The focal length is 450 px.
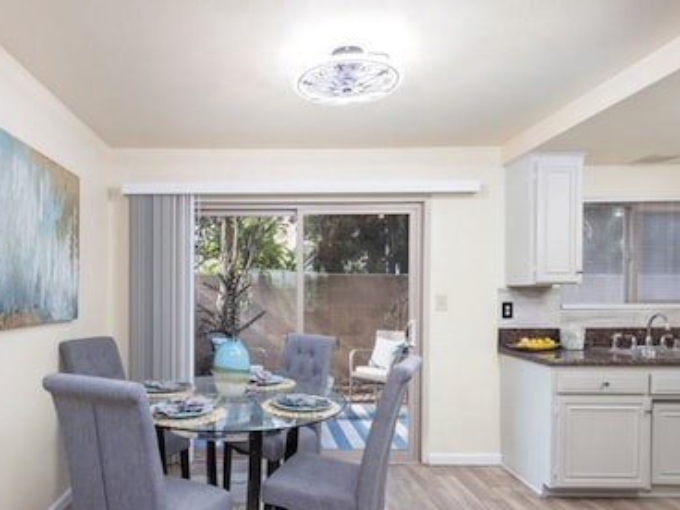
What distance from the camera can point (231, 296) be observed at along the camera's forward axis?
360cm

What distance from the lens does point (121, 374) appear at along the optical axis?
267 centimetres

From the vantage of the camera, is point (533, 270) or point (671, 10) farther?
point (533, 270)

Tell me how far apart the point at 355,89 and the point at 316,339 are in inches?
59.3

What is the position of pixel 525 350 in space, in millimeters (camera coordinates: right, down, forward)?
(1284, 723, 3601)

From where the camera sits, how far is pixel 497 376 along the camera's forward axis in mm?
3763

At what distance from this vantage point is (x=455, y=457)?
3.61m

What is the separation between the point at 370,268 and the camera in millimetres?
3853

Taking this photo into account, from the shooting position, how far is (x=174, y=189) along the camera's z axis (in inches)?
128

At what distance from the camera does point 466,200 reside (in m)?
3.86

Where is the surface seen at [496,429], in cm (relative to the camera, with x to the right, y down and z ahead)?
(115, 138, 370)

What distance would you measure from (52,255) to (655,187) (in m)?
4.39

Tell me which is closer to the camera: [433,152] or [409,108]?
[409,108]

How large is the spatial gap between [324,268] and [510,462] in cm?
201

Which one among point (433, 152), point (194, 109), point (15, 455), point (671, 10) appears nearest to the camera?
point (15, 455)

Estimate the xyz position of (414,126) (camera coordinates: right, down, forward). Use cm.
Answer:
(44, -83, 330)

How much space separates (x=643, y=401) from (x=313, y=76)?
2.89 m

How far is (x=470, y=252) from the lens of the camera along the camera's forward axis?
3819 millimetres

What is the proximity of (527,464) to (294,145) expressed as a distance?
281cm

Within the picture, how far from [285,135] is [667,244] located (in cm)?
313

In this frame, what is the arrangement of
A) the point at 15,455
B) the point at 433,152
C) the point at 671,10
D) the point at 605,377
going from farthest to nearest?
1. the point at 433,152
2. the point at 605,377
3. the point at 671,10
4. the point at 15,455

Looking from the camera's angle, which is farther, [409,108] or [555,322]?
[555,322]

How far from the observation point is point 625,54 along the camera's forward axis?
2.55 m
